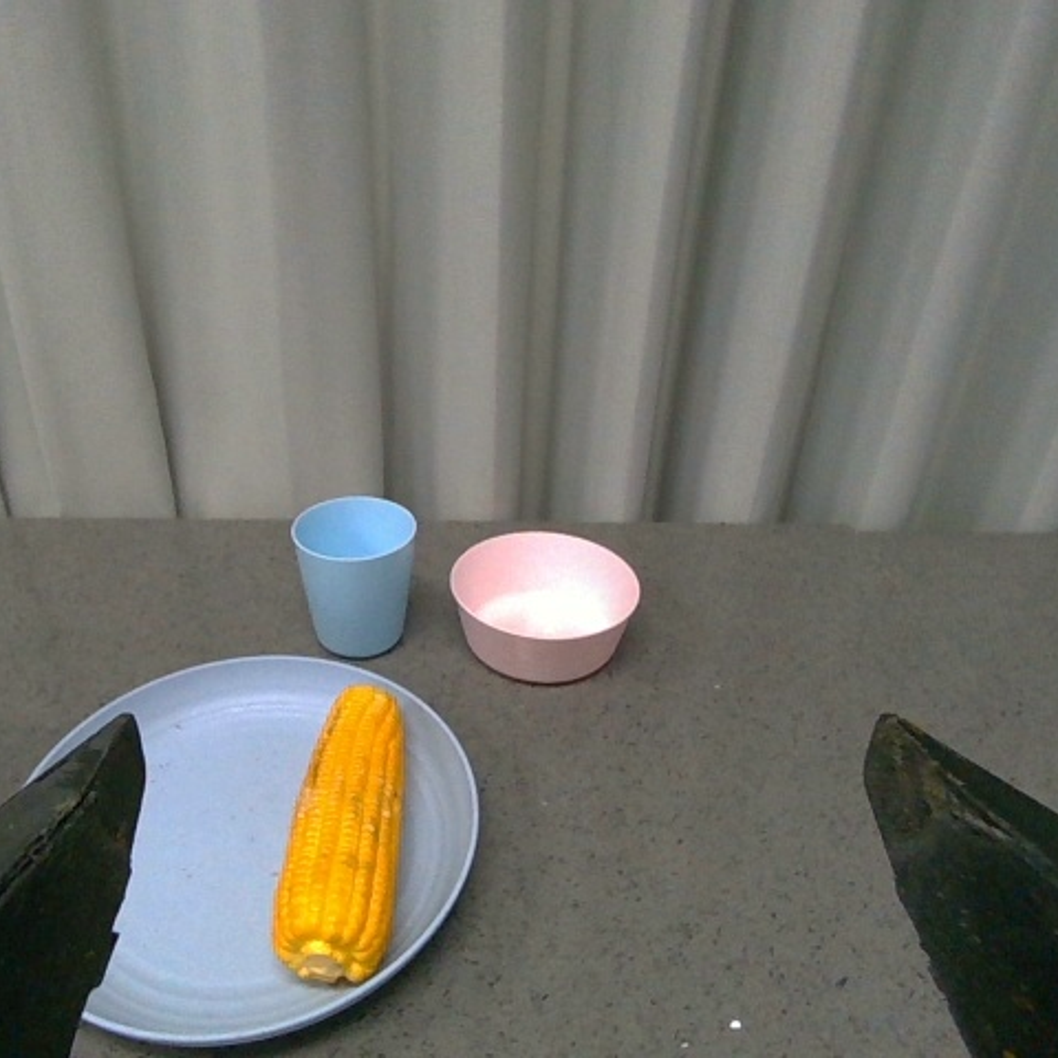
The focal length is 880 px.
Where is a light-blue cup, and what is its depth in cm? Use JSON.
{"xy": [353, 541], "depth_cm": 58.0}
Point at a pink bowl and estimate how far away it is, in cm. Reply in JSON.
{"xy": [549, 600], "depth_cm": 60.6}
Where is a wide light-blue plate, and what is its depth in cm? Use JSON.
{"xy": [197, 979], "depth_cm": 36.8}
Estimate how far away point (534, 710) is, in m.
0.518
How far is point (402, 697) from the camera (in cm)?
48.6
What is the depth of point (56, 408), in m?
0.663
